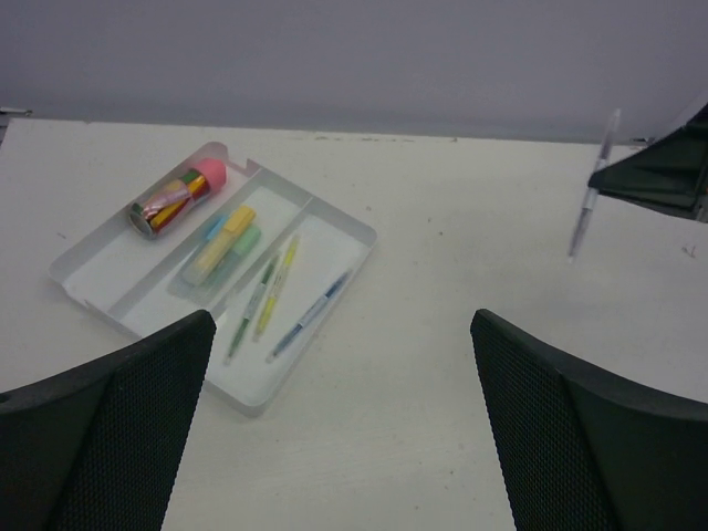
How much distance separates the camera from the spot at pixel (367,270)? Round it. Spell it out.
Fifty-five centimetres.
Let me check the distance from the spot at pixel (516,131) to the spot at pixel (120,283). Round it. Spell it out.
Seventy centimetres.
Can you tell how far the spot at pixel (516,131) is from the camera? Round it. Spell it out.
Eighty centimetres.
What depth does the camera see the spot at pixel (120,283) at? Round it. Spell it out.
Forty-seven centimetres.
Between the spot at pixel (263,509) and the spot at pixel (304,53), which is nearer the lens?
The spot at pixel (263,509).
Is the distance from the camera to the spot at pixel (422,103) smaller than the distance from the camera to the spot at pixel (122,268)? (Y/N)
N.
